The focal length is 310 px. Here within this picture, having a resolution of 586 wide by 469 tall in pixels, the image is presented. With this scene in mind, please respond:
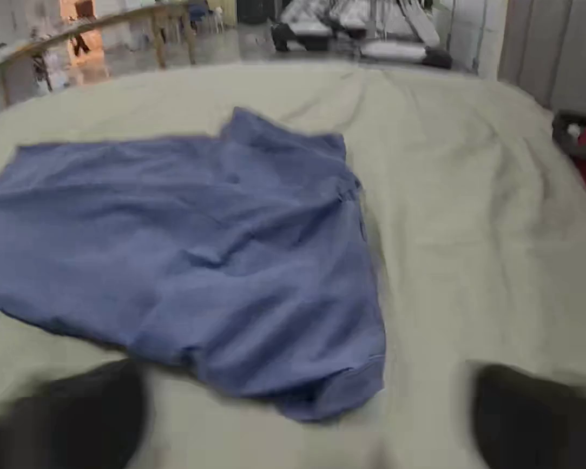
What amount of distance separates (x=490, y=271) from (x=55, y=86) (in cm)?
456.4

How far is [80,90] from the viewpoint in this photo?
35.17 inches

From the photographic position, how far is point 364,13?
369.9 cm

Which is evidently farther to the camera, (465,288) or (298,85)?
(298,85)

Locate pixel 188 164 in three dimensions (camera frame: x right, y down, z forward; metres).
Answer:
(-0.124, -0.081, 0.341)

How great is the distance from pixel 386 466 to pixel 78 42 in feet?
27.541

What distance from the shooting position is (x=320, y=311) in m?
0.180

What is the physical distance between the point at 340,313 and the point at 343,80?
0.640 meters

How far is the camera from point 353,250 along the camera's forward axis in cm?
21.6

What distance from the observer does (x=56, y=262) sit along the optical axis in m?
0.232

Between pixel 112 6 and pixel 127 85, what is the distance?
681.0cm

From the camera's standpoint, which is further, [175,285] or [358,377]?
[175,285]

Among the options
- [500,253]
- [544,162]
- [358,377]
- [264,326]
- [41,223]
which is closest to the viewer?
[358,377]

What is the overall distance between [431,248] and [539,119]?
539mm

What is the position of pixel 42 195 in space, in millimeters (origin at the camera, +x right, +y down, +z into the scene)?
(-315, -45, 301)

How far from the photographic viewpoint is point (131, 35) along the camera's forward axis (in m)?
5.225

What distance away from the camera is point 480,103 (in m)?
0.542

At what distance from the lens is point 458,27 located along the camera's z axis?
8.593 ft

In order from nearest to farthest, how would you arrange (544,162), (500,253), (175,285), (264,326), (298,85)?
(264,326) < (175,285) < (500,253) < (544,162) < (298,85)

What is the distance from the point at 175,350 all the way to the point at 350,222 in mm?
157

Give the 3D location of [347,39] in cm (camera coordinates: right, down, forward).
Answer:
(78.2, -289.5, 390.5)

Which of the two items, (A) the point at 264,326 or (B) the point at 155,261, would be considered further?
(B) the point at 155,261

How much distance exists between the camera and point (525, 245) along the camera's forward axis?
0.773 ft
